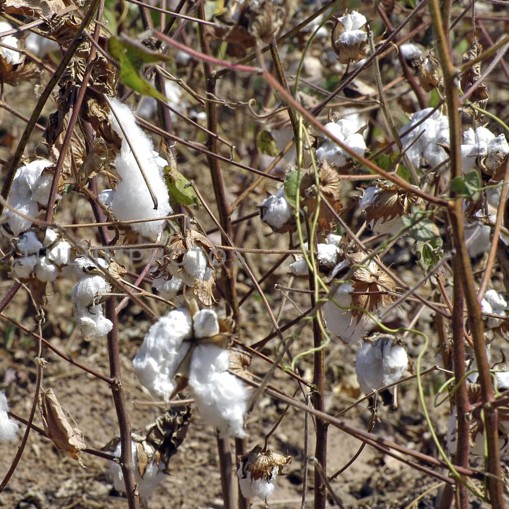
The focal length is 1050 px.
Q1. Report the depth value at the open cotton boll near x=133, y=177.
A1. Measured from the camera, the open cotton boll near x=133, y=177 is 723 millimetres away.

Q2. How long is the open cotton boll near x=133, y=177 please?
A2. The span of the open cotton boll near x=133, y=177 along its longest direction is 98 millimetres.

